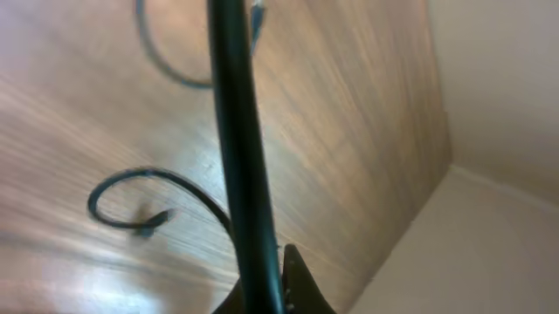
### Seen from the camera, which is farther off, the surface at (x=86, y=45) or the surface at (x=194, y=214)?
I'd go with the surface at (x=194, y=214).

### what depth is the surface at (x=339, y=201) at
Report lengths in m.
0.604 metres from the camera.

### Say whether the surface at (x=431, y=112) sits closer to the lens than the surface at (x=282, y=227) does. (yes/no)
No.

### From the camera, how far is the surface at (x=295, y=201)? Report lengths in m.
Roughly 0.518 metres.

### I want to know how far the surface at (x=194, y=214) is from the surface at (x=295, y=201). Report lengths in m.
Roughly 0.193 metres in a straight line.

### Is the surface at (x=335, y=155) less than 1.3 metres away from where the picture was taken? (yes/no)
Yes.

